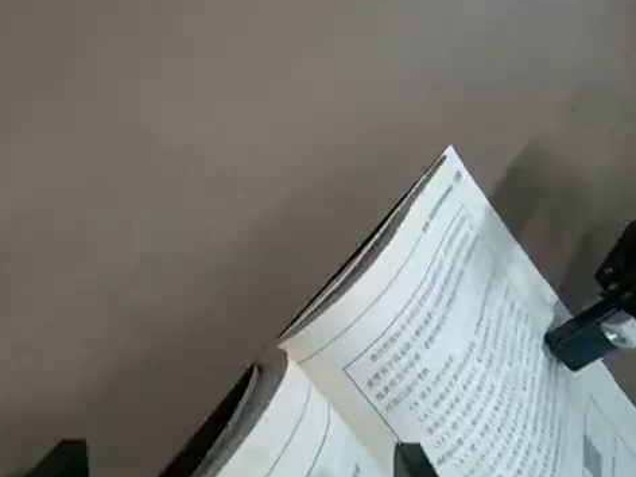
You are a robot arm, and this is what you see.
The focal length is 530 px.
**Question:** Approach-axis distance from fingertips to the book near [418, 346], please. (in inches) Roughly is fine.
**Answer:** 3

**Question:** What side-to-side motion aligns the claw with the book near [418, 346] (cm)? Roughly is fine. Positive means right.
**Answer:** +7

